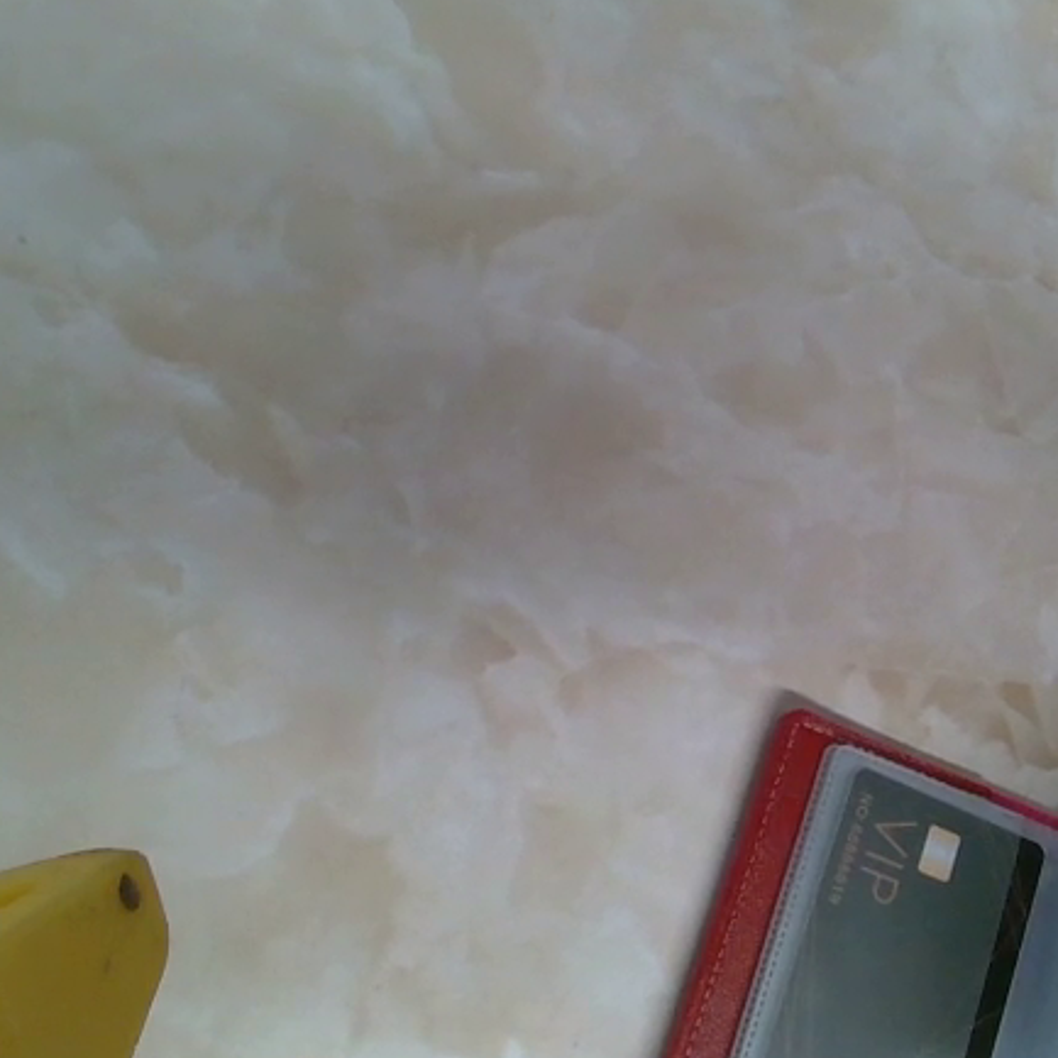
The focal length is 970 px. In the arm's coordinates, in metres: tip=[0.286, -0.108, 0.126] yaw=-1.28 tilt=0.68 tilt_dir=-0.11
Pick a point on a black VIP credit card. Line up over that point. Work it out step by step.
Black VIP credit card: at (878, 1029)
Going straight down, the gripper lands at: (472, 802)
Offset right in the picture ≈ 0.089 m
Offset up in the picture ≈ -0.049 m
Picture right, in the arm's axes = (cos(yaw), sin(yaw)) = (cos(-1.28), sin(-1.28)) = (0.287, -0.958)
Picture up, in the arm's axes = (-sin(yaw), cos(yaw)) = (0.958, 0.287)
Move = offset right × picture right + offset up × picture up = 0.089 × (0.287, -0.958) + (-0.049) × (0.958, 0.287) = (-0.021, -0.099) m
Goal = tip + move = (0.286, -0.108) + (-0.021, -0.099) = (0.265, -0.207) m
Length of the move = √((-0.021)² + (-0.099)²) = 0.101 m
Lined up already (within 0.02 m)? 0.101 ≥ 0.02, so no
